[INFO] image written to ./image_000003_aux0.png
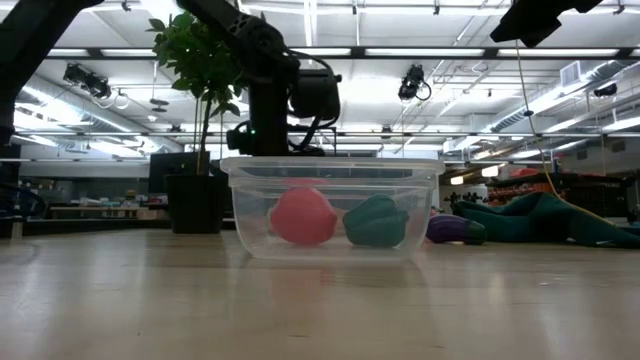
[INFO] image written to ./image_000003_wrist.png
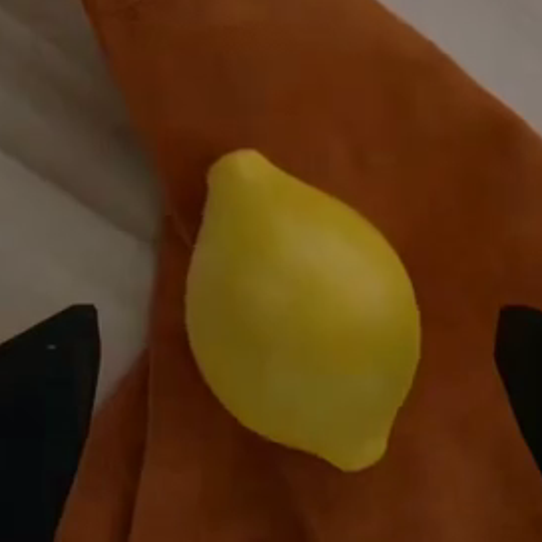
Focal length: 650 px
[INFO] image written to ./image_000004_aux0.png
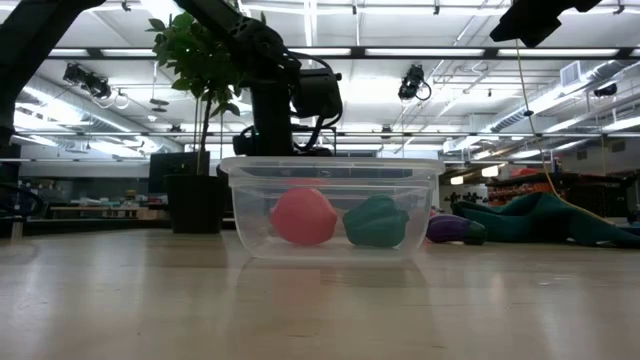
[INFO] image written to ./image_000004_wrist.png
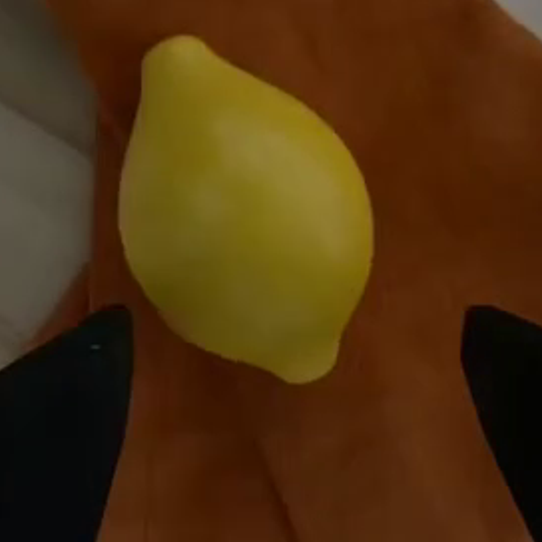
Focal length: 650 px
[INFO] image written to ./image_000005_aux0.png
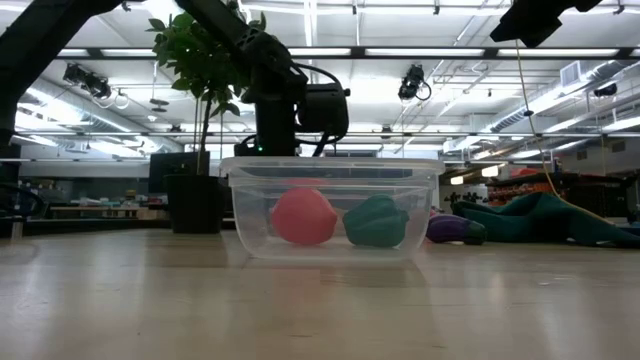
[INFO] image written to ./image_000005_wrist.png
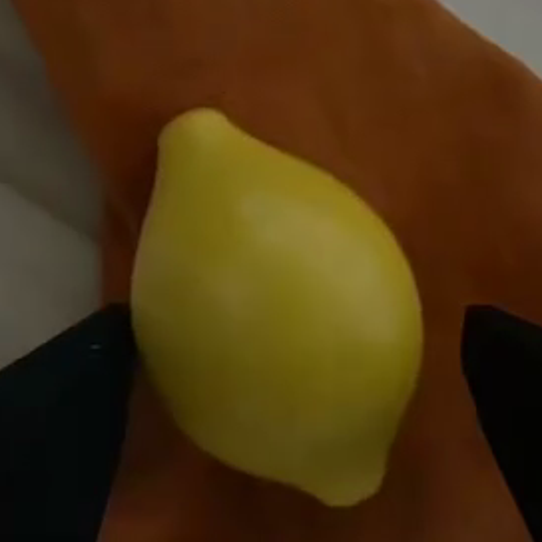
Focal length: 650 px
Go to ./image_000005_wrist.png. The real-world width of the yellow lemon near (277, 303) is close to 0.045 meters.
